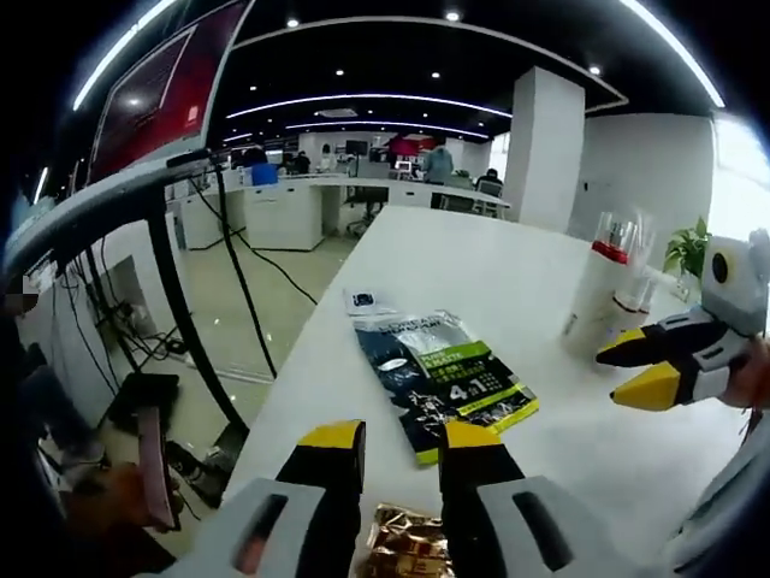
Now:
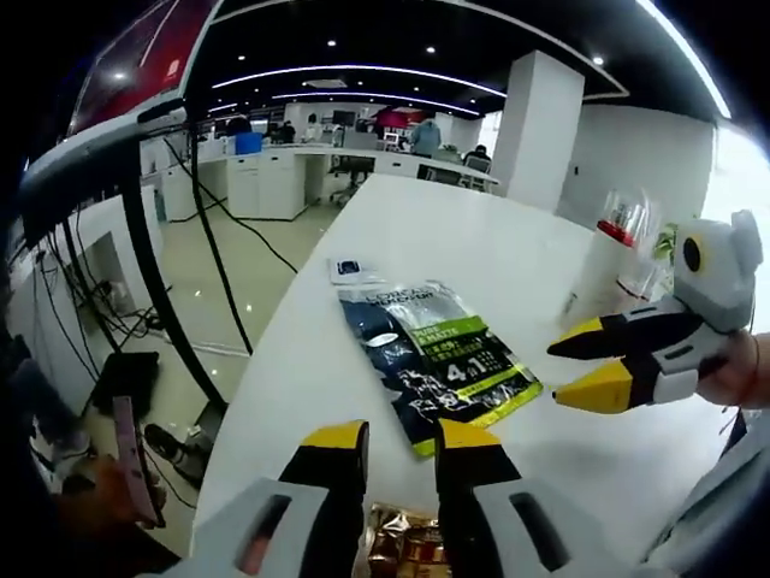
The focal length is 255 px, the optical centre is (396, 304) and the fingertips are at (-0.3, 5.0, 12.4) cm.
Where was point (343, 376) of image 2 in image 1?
[356, 396]
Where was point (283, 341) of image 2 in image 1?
[302, 366]
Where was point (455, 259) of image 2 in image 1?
[462, 288]
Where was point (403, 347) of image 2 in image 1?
[411, 370]
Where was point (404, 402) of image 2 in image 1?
[410, 417]
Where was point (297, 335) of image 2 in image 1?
[318, 360]
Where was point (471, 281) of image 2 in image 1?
[476, 309]
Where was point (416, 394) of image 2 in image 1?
[422, 411]
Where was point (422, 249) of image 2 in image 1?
[432, 280]
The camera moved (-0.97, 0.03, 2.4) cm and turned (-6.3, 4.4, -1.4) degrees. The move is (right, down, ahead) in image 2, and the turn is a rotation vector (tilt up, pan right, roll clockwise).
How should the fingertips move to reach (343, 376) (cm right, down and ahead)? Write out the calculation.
Match in image 1: (356, 396)
Lens distortion: too large to triangulate
Depth ≈ 15.5 cm
Right of the camera ≈ -3.4 cm
Down from the camera ≈ 4.6 cm
Offset = (right, down, depth) − fingertips = (-3.4, 4.6, 15.5) − (-0.3, 5.0, 12.4) = (-3.1, -0.4, 3.1) cm
Between the fingers? no
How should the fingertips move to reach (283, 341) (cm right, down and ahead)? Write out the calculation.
Match in image 1: (302, 366)
Lens distortion: small
With the camera's turn undone = (302, 366) rotated by (6.3, -4.4, 1.4) degrees = (280, 336)
Parallax in y = 336 − 341 = -5 px, too small to triangulate
Depth ≈ 17.0 cm
Right of the camera ≈ -8.2 cm
Down from the camera ≈ 2.7 cm
Offset = (right, down, depth) − fingertips = (-8.2, 2.7, 17.0) − (-0.3, 5.0, 12.4) = (-7.9, -2.3, 4.6) cm
Between the fingers? no
